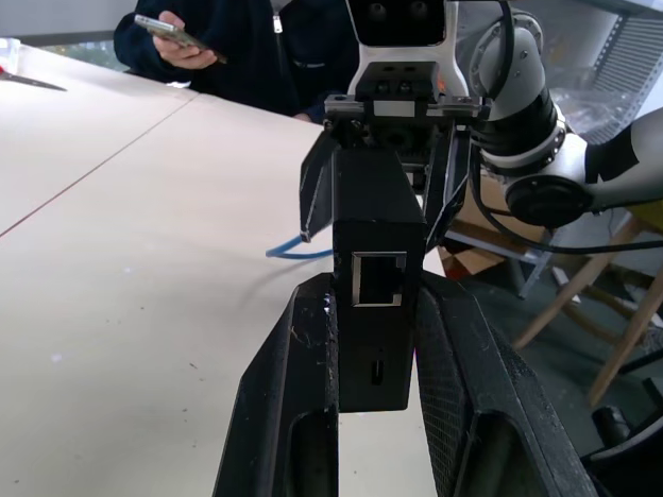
For the spot at (570, 217) versus the spot at (432, 123), closer to the camera is the spot at (432, 123).
Looking through the camera, the spot at (255, 258) is about 14.4 inches away.
Ranking the spot at (73, 364) and the spot at (254, 278) by depth, the farther comes out as the spot at (254, 278).
The z-distance from the camera to the spot at (384, 382) is 4.1 inches.
The range from the camera to the spot at (202, 63) is 28.5 inches.
Straight-line distance, the spot at (255, 258) to the spot at (73, 364): 6.4 inches.
